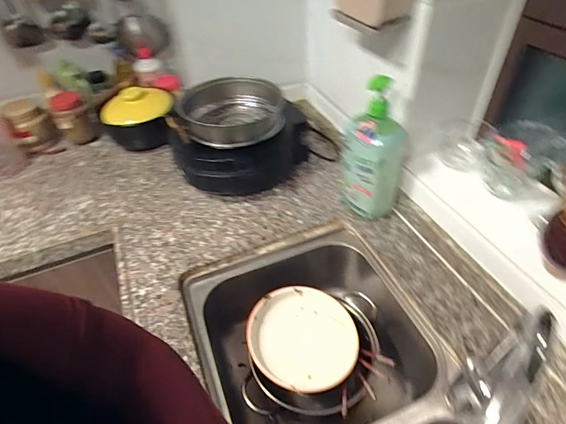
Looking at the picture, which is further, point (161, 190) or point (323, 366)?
point (161, 190)

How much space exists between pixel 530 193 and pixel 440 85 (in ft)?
0.861

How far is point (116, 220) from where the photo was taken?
0.851 metres

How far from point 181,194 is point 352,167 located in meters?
0.416

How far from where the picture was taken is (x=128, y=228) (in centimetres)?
82.6

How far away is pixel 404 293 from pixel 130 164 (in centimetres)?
78.1

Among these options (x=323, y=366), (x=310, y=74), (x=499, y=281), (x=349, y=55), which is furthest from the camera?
(x=310, y=74)

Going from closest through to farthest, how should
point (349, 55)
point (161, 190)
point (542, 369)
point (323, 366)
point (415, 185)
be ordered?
1. point (542, 369)
2. point (323, 366)
3. point (415, 185)
4. point (349, 55)
5. point (161, 190)

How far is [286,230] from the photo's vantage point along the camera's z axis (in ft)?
2.599

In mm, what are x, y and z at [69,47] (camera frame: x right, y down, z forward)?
(-670, -517, 1161)

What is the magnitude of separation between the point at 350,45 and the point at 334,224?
0.375 meters

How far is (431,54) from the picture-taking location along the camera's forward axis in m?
0.678

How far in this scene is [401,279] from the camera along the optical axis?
69.1cm

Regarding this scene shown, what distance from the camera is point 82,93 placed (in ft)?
3.502

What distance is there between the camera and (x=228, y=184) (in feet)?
2.734

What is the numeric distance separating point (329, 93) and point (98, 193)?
2.174ft

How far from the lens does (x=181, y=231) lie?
81.0cm

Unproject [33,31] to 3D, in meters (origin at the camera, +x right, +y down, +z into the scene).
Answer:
(-0.709, -0.513, 1.054)

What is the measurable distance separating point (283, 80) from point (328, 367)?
2.627ft

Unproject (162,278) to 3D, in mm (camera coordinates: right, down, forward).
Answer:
(-234, 129, 719)

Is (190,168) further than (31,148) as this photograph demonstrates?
No

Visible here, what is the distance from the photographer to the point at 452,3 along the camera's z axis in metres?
0.608
